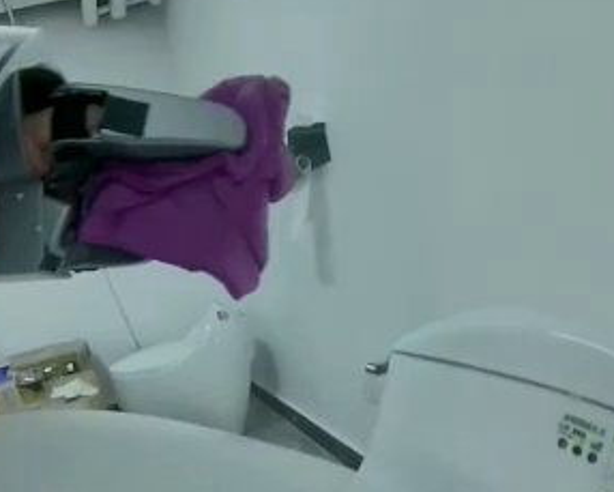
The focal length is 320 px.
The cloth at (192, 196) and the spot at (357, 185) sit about 78.9 cm from each other.
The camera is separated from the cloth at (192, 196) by 18.3 cm.
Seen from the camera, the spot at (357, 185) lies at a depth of 93.6 cm.
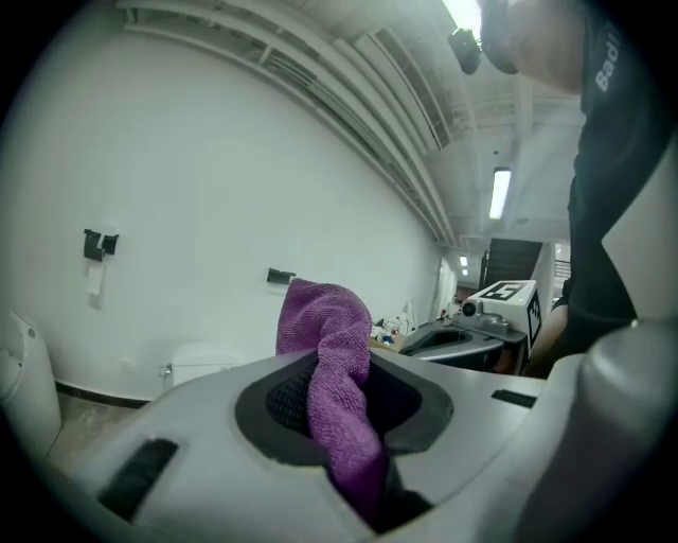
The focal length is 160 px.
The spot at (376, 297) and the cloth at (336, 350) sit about 198.6 cm from each other.
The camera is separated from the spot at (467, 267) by 388.4 cm.
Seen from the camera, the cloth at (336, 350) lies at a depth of 9.0 cm.
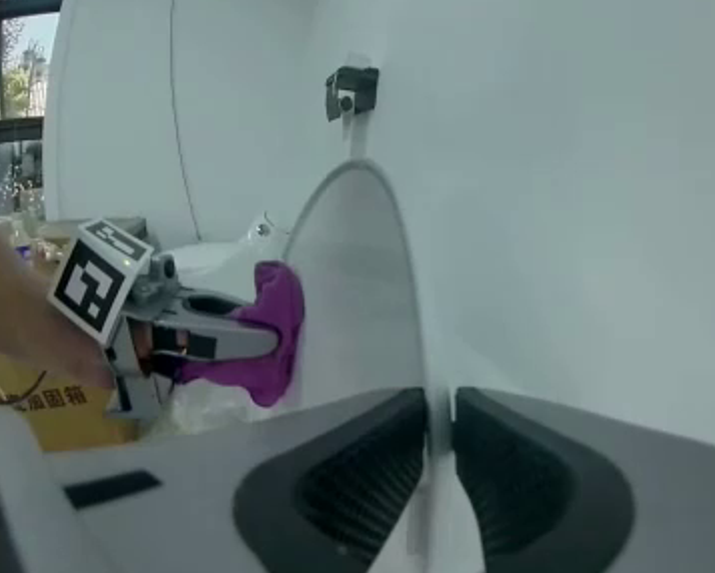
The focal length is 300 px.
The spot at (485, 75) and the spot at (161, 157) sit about 179.2 cm from each other.
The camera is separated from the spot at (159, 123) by 146.2 cm.
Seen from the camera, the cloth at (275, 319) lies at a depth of 27.5 cm.
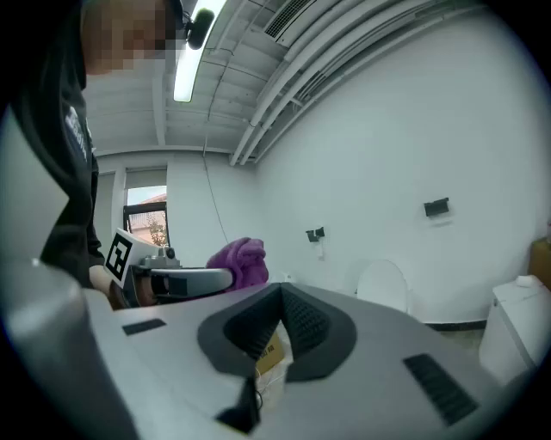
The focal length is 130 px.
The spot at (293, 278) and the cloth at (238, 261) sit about 162.5 cm from each other.
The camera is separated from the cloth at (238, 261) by 14.7 cm.
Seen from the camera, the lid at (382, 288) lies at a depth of 67.9 cm.
